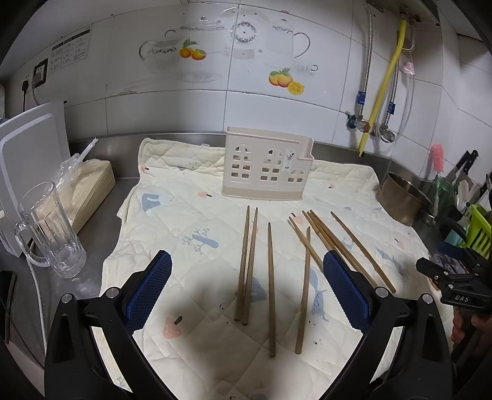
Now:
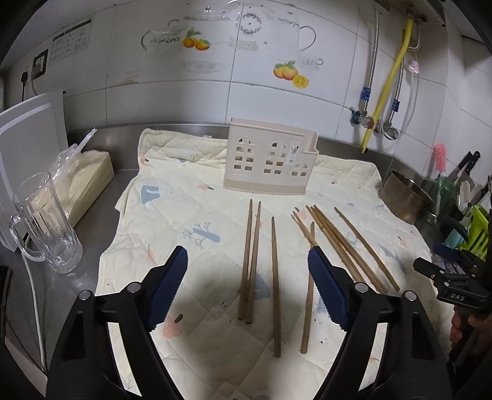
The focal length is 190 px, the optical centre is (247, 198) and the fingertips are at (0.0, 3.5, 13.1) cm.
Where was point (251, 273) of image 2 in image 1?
[247, 277]
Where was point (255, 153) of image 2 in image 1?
[252, 161]
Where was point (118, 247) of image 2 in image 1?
[121, 253]
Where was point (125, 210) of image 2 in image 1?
[127, 217]
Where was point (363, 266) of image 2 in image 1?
[359, 269]
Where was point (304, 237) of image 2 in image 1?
[300, 241]
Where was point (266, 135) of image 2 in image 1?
[262, 143]
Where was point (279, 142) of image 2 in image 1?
[274, 149]
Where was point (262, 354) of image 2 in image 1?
[257, 354]
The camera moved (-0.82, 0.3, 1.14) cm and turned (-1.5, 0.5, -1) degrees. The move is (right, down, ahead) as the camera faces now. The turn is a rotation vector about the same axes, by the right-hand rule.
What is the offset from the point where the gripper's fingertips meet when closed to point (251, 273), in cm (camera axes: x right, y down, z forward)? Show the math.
Same point in image 1: (247, 277)
Lens distortion: small
Corrected for the turn = (247, 277) rotated by (1.5, -0.5, 1) degrees = (244, 271)
Shift in x = 244 - 251 = -7 px, too small to triangulate
Depth: about 24.3 cm
Right of the camera: about 0.4 cm
Down from the camera: about 10.0 cm
From the fingertips = (right, down, depth) - fingertips = (0.4, 10.0, 24.3) - (0.0, 3.5, 13.1) = (0.4, 6.5, 11.2) cm
Between the fingers? no
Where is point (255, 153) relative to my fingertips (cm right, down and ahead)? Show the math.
Same point in image 1: (252, 161)
Lens distortion: small
Corrected for the turn = (252, 161) rotated by (1.5, -0.5, 1) degrees = (251, 156)
Shift in x = 251 - 255 = -4 px, too small to triangulate
Depth: about 36.1 cm
Right of the camera: about 1.5 cm
Down from the camera: about -8.8 cm
From the fingertips = (right, down, depth) - fingertips = (1.5, -8.8, 36.1) - (0.0, 3.5, 13.1) = (1.5, -12.3, 23.0) cm
Between the fingers? no
